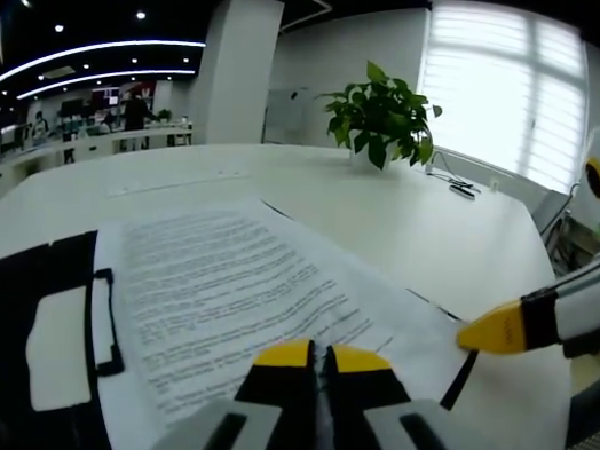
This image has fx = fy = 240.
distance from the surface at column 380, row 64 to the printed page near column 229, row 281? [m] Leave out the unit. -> 2.93
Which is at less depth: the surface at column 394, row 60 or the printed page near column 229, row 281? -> printed page near column 229, row 281
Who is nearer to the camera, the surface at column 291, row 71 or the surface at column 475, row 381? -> surface at column 475, row 381
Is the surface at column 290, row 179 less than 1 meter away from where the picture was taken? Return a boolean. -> true
